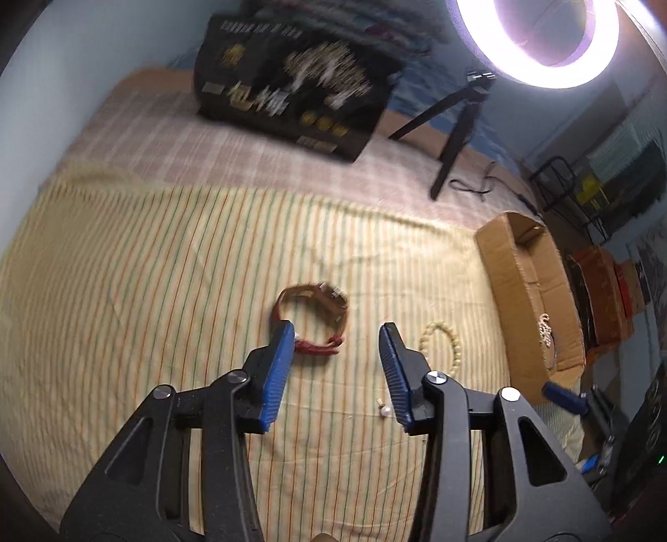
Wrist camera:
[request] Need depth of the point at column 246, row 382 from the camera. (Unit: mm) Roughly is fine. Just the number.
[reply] 75
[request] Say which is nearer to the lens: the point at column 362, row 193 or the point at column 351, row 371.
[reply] point at column 351, row 371
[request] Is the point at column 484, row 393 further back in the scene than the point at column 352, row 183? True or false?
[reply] false
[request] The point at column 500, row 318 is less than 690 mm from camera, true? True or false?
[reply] true
